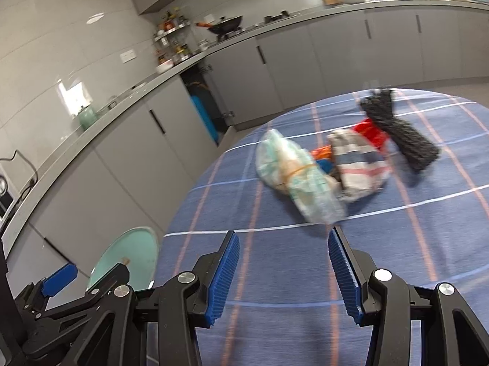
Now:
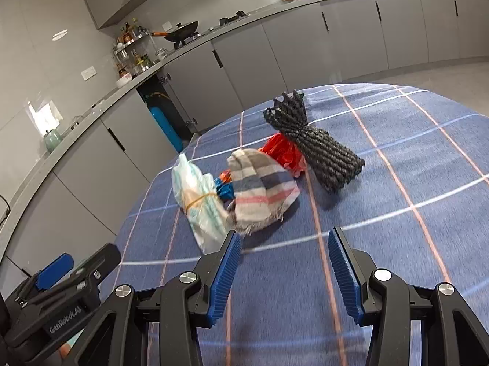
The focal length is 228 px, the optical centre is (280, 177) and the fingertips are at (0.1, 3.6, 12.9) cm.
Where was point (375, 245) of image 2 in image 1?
[452, 214]
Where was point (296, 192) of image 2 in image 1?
[389, 170]
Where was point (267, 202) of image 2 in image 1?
[369, 175]
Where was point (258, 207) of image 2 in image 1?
[362, 177]
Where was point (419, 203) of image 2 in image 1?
[479, 186]
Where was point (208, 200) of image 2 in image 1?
[312, 170]
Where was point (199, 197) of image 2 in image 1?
[301, 167]
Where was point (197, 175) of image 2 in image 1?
[294, 149]
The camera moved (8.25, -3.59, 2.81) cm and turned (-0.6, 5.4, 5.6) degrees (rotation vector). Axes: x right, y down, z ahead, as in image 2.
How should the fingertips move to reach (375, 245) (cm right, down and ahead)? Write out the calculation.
Match in image 1: (452, 214)
Lens distortion: large, but it mostly cancels out here
With the camera's turn undone = (452, 214) rotated by (0.6, -5.4, -5.6) degrees = (423, 194)
Disparity in y = 194 - 245 = -51 px
Pixels from centre = 194 - 177 = 17 px
Depth = (focal length * move down - pixels from centre * move ahead) / disparity = (228 * (-3.59) - 17 * 2.81) / (-51) = (-818.52 - 47.77) / (-51) = -866.29 / (-51) = 17.0 cm
Right of the camera: about 7.8 cm
Down from the camera: about 5.6 cm
From the fingertips = (right, down, depth) - fingertips = (7.8, 5.6, 17.0) - (0.1, 3.6, 12.9) = (7.7, 2.0, 4.1) cm
Between the fingers? no
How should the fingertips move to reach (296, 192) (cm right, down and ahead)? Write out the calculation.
Match in image 1: (389, 170)
Lens distortion: too large to triangulate
Depth by eye: about 22.0 cm
Right of the camera = (x - centre x) * depth / focal length = (296 - 280) * 22.0 / 228 = 1.5 cm
Down from the camera = (y - centre y) * depth / focal length = (192 - 177) * 22.0 / 228 = 1.4 cm
From the fingertips = (right, down, depth) - fingertips = (1.5, 1.4, 22.0) - (0.1, 3.6, 12.9) = (1.4, -2.2, 9.1) cm
Between the fingers? no
